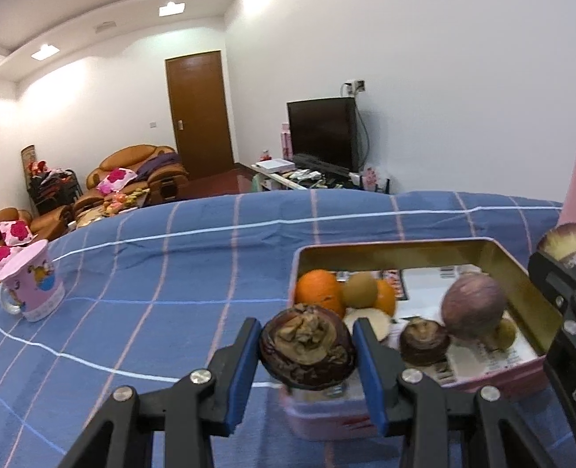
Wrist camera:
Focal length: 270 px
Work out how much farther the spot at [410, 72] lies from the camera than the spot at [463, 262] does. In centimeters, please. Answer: 83.6 centimetres
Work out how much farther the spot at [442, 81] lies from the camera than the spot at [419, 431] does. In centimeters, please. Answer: 88.0 centimetres
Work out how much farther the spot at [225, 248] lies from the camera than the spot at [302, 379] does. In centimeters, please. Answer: 20.0 centimetres
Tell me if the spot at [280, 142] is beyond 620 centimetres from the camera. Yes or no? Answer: No
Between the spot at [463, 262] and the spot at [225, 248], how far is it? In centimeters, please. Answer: 25.7 centimetres
